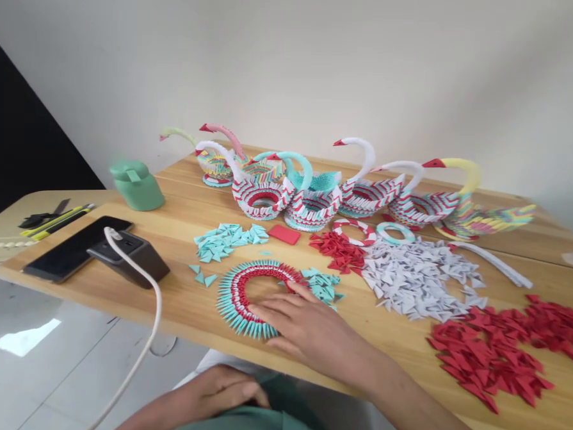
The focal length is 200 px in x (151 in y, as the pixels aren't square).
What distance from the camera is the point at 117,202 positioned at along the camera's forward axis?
45.2 cm

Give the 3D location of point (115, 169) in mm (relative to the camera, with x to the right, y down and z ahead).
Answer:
(-321, -113, 339)

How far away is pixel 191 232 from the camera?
0.40 meters

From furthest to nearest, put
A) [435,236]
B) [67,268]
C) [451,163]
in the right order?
[435,236] → [451,163] → [67,268]

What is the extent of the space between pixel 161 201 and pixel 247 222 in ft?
0.72

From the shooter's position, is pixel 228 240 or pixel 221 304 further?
pixel 228 240

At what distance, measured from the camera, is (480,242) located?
53.7cm

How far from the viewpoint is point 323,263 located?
40.7 centimetres

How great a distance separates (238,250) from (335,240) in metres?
0.20

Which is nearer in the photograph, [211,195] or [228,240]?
[228,240]

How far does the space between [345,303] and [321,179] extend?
1.235ft

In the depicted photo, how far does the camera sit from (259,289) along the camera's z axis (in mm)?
342

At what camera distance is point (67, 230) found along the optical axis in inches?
13.98

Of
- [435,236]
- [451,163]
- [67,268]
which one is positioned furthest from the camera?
[435,236]

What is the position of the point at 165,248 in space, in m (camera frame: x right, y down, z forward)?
(-0.234, 0.085, 0.365)

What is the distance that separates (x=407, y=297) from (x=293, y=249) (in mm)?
217

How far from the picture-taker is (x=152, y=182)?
392 millimetres

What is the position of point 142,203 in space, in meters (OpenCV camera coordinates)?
(-0.309, -0.033, 0.397)

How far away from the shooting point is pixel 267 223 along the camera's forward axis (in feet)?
1.51

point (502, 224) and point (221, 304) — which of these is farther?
point (502, 224)

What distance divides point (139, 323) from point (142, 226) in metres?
0.23

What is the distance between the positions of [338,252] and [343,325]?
18.8cm

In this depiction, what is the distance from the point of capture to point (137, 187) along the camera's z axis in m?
0.36
